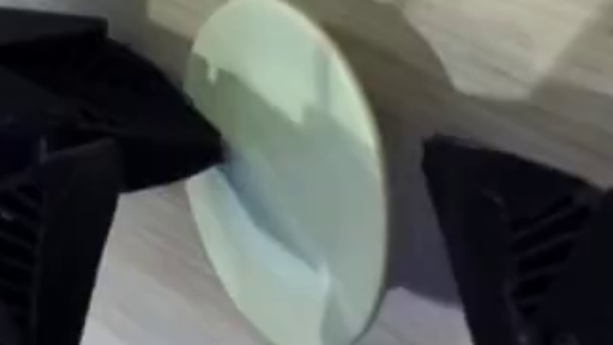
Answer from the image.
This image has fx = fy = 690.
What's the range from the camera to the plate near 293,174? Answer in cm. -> 21.4 centimetres.
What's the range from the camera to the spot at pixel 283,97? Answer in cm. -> 20.9 centimetres.
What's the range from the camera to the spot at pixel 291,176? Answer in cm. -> 21.6 centimetres.
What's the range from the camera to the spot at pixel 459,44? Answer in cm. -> 20.4 centimetres.
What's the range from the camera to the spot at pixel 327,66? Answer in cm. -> 18.6 centimetres.
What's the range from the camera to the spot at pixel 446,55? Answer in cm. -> 20.7 centimetres.
